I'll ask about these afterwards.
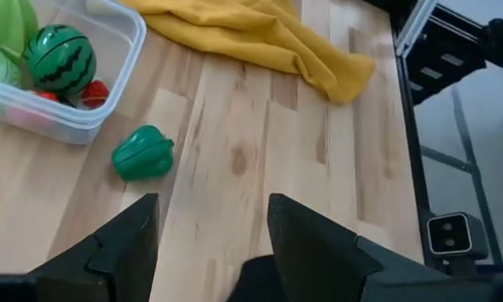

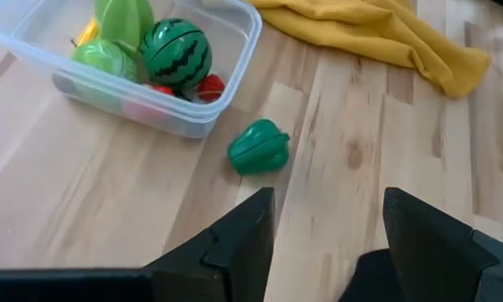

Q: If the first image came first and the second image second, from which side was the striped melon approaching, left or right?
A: Left
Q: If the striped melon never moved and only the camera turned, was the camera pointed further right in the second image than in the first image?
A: No
